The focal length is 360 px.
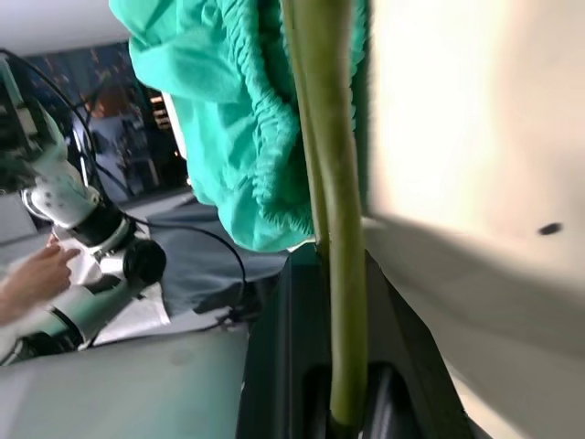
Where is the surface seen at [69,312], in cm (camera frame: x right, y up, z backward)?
(-24.3, -9.9, -39.1)

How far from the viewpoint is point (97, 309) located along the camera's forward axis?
0.409 m

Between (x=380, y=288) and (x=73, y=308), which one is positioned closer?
(x=380, y=288)

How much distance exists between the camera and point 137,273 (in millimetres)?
442

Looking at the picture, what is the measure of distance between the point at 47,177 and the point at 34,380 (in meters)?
0.182

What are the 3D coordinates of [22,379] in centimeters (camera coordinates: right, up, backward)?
(-19.9, -11.6, -26.2)

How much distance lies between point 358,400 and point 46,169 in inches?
14.30

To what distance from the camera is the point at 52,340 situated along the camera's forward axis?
0.366 m

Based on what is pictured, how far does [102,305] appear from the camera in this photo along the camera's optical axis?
414 mm

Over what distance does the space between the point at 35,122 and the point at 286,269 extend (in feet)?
0.984

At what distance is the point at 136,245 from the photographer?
0.451 m

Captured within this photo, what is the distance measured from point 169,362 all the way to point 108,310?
0.200m

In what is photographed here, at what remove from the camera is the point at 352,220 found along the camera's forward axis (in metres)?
0.060

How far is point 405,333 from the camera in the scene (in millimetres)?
64

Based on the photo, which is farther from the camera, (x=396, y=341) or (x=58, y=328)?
(x=58, y=328)

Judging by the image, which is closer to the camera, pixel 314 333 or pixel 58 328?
pixel 314 333

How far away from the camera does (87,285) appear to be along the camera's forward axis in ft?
1.381

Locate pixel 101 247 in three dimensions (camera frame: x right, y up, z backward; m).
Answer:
(-0.230, -0.031, -0.432)

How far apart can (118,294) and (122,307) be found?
23 mm

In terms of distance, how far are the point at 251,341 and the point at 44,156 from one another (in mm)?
328

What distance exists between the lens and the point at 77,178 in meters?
0.389
